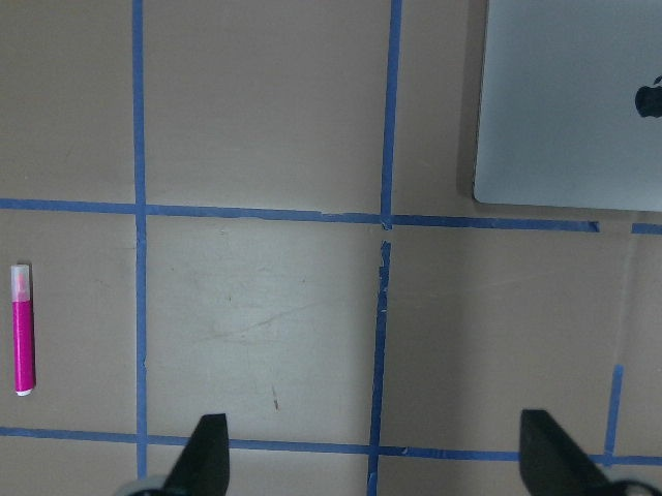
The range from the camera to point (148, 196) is 46.9 cm.
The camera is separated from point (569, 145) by 44.7 cm.
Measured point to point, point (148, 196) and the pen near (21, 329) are 18.5 cm apart.
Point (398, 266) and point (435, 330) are 7.5 cm apart.
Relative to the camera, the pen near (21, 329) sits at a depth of 47.7 cm.
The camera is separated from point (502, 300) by 47.5 cm.
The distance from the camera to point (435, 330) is 48.0 cm.
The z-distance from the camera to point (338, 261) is 47.3 cm.
